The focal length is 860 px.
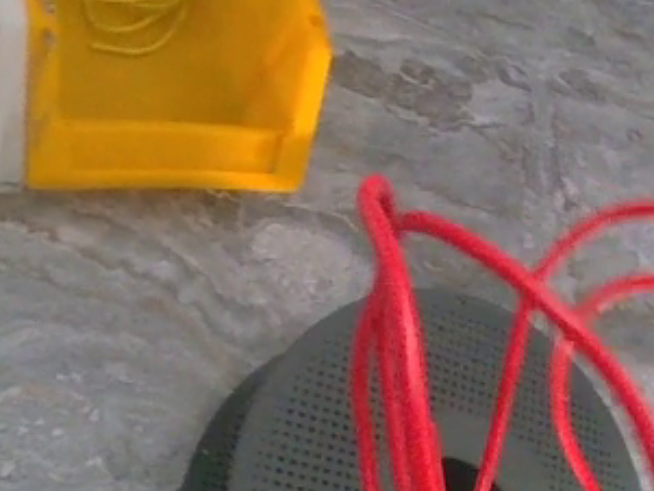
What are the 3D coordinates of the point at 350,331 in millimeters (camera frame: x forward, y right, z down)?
(345, 10, 35)

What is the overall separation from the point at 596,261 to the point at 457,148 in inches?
4.46

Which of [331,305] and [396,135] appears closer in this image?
[331,305]

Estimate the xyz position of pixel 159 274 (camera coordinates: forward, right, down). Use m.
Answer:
(0.395, -0.074, 0.014)

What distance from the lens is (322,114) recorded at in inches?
18.59

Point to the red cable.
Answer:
(394, 416)

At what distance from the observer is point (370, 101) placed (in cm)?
49.1

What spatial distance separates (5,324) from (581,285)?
0.32 metres

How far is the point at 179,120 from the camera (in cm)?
42.8

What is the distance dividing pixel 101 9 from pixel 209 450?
216mm

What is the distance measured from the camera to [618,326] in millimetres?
506

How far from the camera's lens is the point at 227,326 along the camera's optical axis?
1.306 ft

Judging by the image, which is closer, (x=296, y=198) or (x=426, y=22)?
(x=296, y=198)

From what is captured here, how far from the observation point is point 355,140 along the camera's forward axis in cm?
47.5

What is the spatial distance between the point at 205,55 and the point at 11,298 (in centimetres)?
15.9

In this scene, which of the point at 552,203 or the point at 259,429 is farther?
the point at 552,203

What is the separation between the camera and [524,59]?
0.56m

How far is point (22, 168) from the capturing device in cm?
34.9
